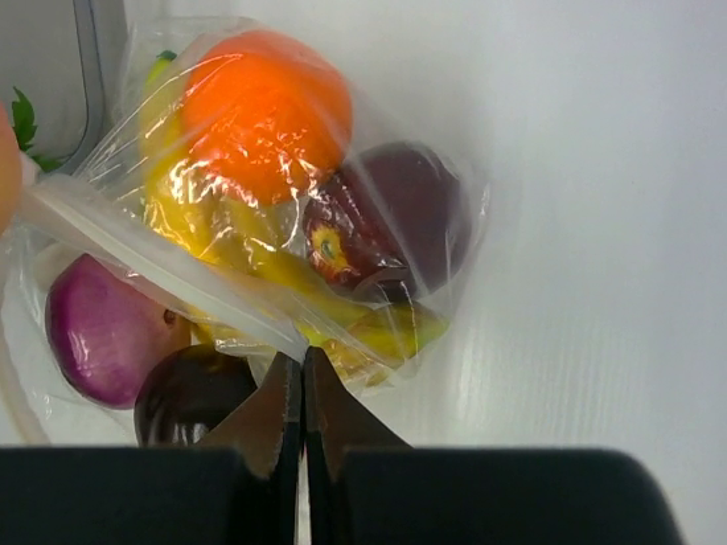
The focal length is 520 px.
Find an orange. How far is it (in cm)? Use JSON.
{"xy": [267, 106], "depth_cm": 21.3}
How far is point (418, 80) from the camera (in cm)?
30.6
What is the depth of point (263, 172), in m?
0.21
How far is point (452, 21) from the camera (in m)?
0.30
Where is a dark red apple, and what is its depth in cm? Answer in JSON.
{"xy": [387, 225], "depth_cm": 22.8}
